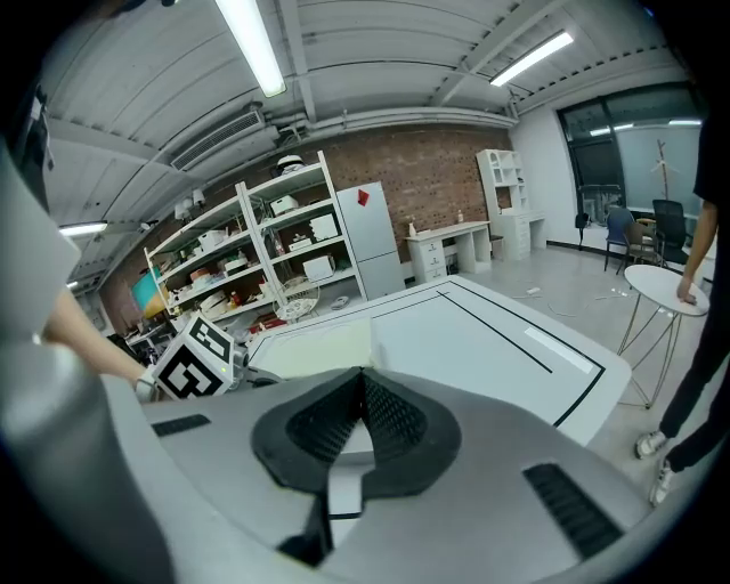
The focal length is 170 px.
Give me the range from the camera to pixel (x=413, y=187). 8.0 feet
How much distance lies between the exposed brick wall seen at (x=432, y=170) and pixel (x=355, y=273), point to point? 7.0 feet
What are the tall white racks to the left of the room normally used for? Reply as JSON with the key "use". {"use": "storing and displaying items"}
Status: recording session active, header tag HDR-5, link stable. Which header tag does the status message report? The status message reports the header tag HDR-5.
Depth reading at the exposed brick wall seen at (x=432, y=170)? 7.8 feet
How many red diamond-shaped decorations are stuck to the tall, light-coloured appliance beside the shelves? Just one
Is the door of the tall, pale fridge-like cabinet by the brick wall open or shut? The door of the tall, pale cabinet is shut.
